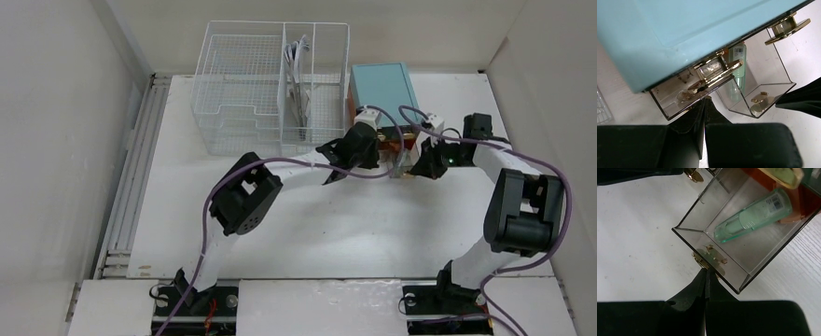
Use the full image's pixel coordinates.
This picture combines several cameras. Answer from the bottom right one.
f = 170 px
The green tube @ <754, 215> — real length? 0.087 metres.
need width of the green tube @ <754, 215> 0.024 metres.
